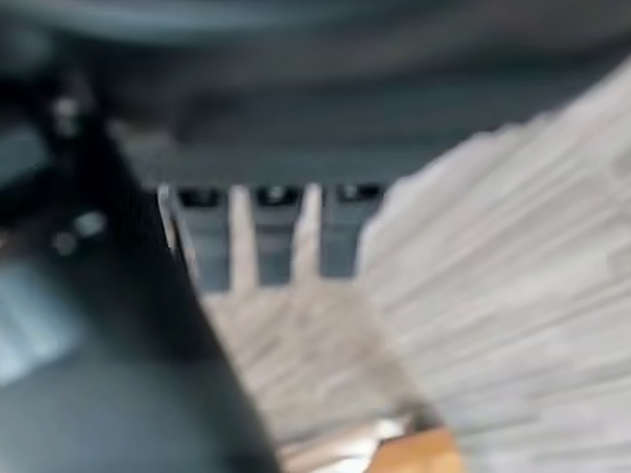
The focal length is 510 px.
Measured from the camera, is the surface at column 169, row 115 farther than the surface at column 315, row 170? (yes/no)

No.

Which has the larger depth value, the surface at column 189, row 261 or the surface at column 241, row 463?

The farther one is the surface at column 189, row 261.

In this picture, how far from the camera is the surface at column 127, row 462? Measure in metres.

About 0.059 meters from the camera.

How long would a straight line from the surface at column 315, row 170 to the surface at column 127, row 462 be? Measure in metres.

Looks like 0.050 meters.

